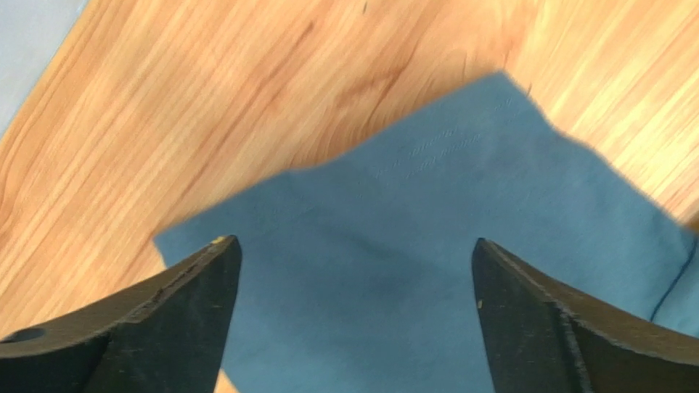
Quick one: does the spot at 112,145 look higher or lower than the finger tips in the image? In the image, the spot at 112,145 appears higher than the finger tips.
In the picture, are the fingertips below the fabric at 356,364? No.
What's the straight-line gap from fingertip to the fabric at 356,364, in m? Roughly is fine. I estimate 0.09 m.
